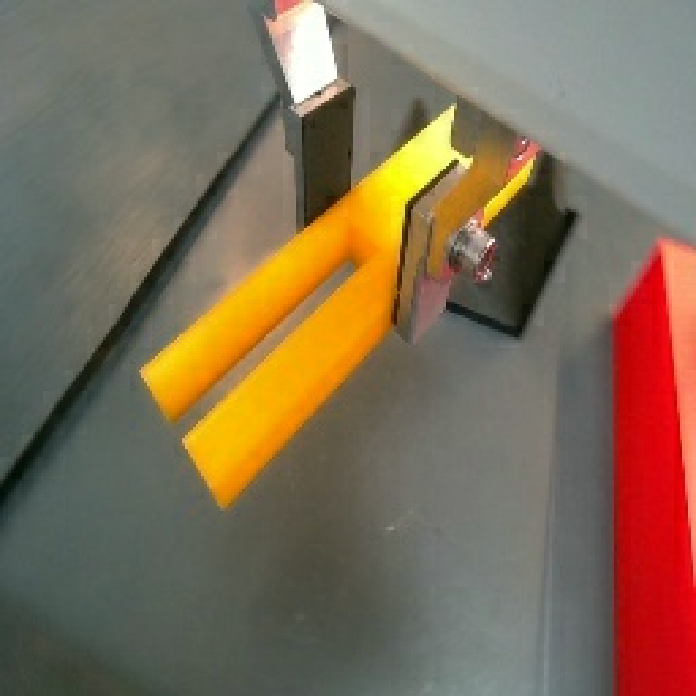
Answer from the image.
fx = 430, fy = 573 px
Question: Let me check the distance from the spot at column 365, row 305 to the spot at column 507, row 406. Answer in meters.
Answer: 0.150 m

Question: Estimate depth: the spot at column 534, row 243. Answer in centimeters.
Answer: 26.4 cm

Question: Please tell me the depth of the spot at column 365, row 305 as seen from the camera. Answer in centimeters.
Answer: 12.8 cm

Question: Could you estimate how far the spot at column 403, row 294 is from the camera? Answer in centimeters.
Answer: 12.3 cm

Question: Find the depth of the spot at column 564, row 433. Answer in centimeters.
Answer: 23.8 cm

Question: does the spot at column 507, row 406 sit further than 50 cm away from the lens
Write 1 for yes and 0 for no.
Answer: 0

